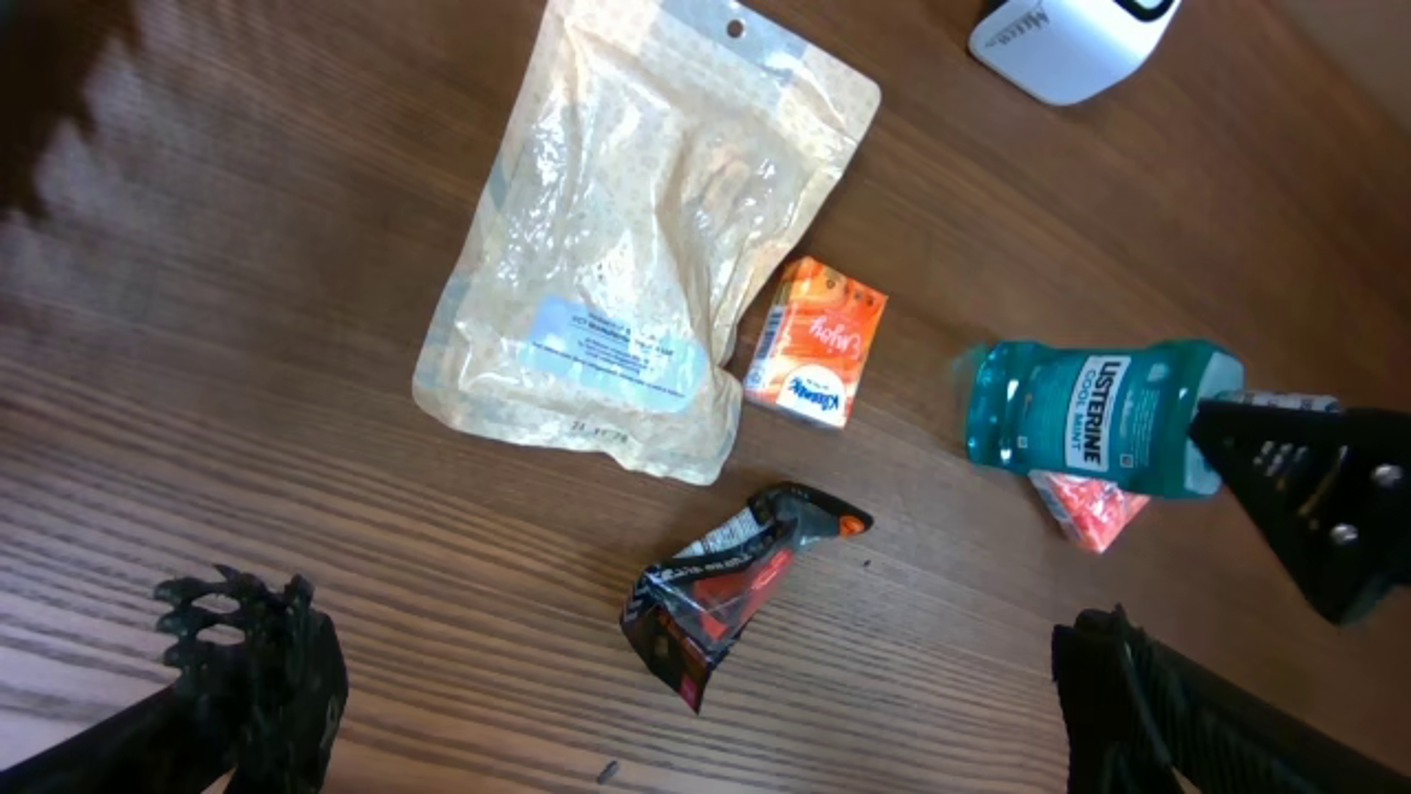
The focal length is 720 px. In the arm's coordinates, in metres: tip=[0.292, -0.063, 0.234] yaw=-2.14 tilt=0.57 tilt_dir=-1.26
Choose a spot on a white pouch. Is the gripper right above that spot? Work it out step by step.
White pouch: pixel (688, 122)
Spot straight below the gripper: (500, 456)
Gap right in the image: about 0.077 m
Gap up in the image: about 0.152 m
Image right, in the arm's axes = (cos(yaw), sin(yaw)) = (cos(-2.14), sin(-2.14)) = (-0.539, -0.842)
Image up, in the arm's axes = (-sin(yaw), cos(yaw)) = (0.842, -0.539)
Move = gap right * image right + gap up * image up = 0.077 * (-0.539, -0.842) + 0.152 * (0.842, -0.539) = (0.086, -0.147) m
Target = tip + move = (0.292, -0.063) + (0.086, -0.147) = (0.378, -0.210) m
Distance to move = sqrt(0.086^2 + (-0.147)^2) = 0.170 m
Lined up (within 0.02 m)? 0.170 >= 0.02, so no
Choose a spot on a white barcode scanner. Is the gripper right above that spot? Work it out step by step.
White barcode scanner: pixel (1065, 45)
Spot straight below the gripper: (500, 456)
Gap right in the image: about 0.291 m
Gap up in the image: about 0.221 m
Image right, in the arm's axes = (cos(yaw), sin(yaw)) = (cos(-2.14), sin(-2.14)) = (-0.539, -0.842)
Image up, in the arm's axes = (-sin(yaw), cos(yaw)) = (0.842, -0.539)
Move = gap right * image right + gap up * image up = 0.291 * (-0.539, -0.842) + 0.221 * (0.842, -0.539) = (0.029, -0.364) m
Target = tip + move = (0.292, -0.063) + (0.029, -0.364) = (0.321, -0.427) m
Distance to move = sqrt(0.029^2 + (-0.364)^2) = 0.365 m
Lined up (within 0.02 m)? 0.365 >= 0.02, so no
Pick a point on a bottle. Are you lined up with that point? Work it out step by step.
Bottle: pixel (1081, 411)
Spot straight below the gripper: (500, 456)
Gap right in the image: about 0.273 m
Gap up in the image: about 0.022 m
Image right, in the arm's axes = (cos(yaw), sin(yaw)) = (cos(-2.14), sin(-2.14)) = (-0.539, -0.842)
Image up, in the arm's axes = (-sin(yaw), cos(yaw)) = (0.842, -0.539)
Move = gap right * image right + gap up * image up = 0.273 * (-0.539, -0.842) + 0.022 * (0.842, -0.539) = (-0.129, -0.242) m
Target = tip + move = (0.292, -0.063) + (-0.129, -0.242) = (0.163, -0.305) m
Distance to move = sqrt((-0.129)^2 + (-0.242)^2) = 0.274 m
Lined up (within 0.02 m)? 0.274 >= 0.02, so no
